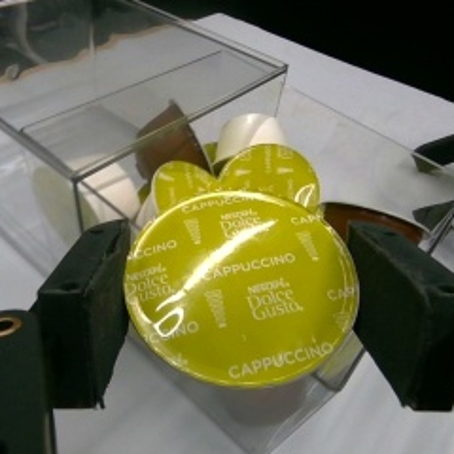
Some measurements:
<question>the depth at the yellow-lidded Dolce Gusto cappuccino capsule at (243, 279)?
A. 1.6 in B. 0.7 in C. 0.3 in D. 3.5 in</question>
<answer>D.</answer>
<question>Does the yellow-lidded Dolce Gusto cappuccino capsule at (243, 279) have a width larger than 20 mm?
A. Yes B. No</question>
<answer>A.</answer>
